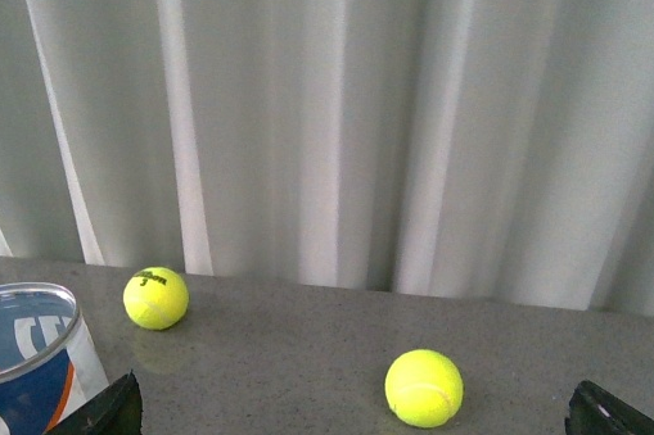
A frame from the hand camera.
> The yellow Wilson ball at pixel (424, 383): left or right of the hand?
right
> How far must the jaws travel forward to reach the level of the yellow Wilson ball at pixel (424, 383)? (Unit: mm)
about 246 mm
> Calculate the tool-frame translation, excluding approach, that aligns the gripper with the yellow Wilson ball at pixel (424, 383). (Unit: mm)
right: 91 mm, then down: 218 mm
